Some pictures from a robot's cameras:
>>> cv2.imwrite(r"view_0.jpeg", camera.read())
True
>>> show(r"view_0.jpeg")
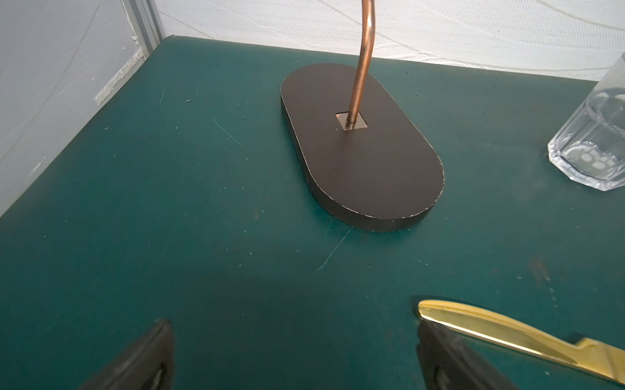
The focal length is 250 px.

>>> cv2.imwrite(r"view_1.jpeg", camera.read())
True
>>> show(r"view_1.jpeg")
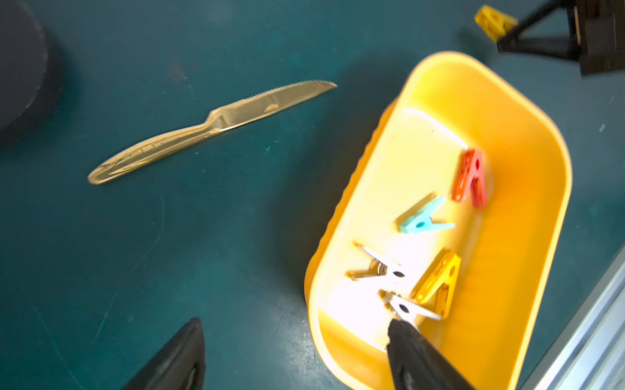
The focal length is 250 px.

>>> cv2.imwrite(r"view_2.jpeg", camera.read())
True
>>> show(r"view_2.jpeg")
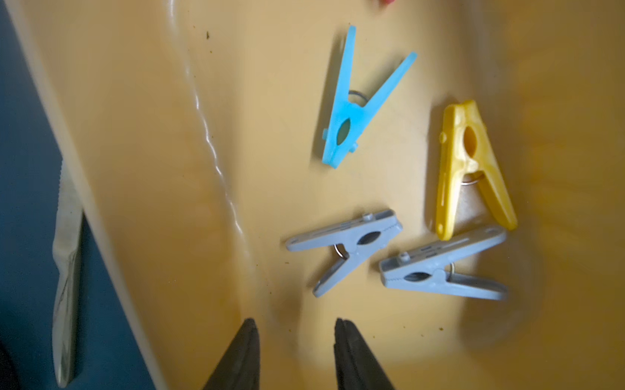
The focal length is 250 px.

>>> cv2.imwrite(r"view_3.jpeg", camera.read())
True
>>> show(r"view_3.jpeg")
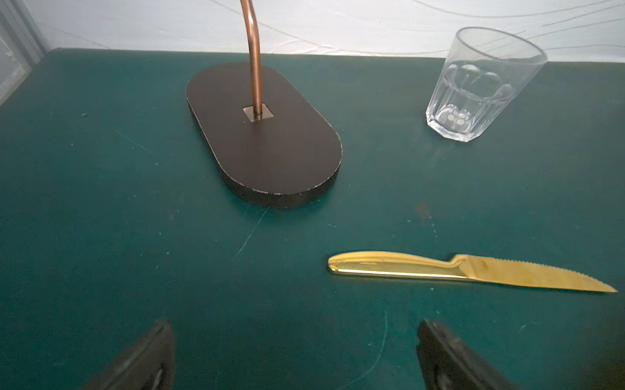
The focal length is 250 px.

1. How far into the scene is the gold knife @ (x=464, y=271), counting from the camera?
about 0.195m
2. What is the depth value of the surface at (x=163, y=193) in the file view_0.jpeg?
about 0.206m
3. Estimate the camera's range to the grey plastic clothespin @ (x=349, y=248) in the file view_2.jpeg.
about 0.127m
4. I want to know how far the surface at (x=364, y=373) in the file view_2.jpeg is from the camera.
about 0.070m
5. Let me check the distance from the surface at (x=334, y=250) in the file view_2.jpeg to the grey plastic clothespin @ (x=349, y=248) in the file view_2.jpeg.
about 0.009m
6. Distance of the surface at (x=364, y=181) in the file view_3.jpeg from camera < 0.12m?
no
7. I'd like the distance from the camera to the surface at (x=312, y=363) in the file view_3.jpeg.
about 0.147m
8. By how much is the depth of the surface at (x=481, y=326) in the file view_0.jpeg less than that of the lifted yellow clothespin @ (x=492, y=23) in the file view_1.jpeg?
0.114m
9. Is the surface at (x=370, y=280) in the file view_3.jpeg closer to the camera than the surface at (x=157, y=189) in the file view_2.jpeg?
no
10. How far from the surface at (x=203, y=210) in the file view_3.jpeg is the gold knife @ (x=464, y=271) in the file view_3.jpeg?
about 0.208m
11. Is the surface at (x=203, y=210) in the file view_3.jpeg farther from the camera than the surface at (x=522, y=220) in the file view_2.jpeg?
yes
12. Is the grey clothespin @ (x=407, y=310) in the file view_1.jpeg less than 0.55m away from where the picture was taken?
yes
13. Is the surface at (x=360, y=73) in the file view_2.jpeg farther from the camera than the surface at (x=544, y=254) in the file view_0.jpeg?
no
